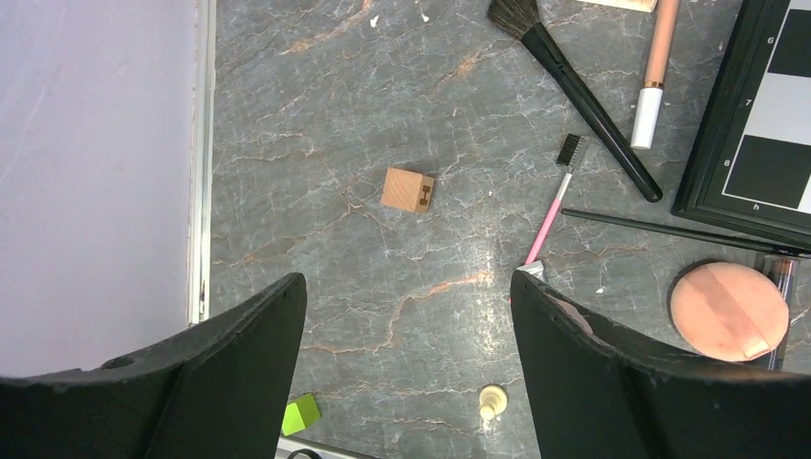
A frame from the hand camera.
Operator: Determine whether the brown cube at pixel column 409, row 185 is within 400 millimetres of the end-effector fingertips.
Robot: Yep
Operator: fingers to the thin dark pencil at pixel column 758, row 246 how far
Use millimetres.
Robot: That's about 246 millimetres.
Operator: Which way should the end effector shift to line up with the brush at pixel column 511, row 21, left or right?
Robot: Right, that's it.
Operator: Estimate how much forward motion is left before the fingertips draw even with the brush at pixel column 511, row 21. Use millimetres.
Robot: Roughly 233 millimetres ahead of the tips.
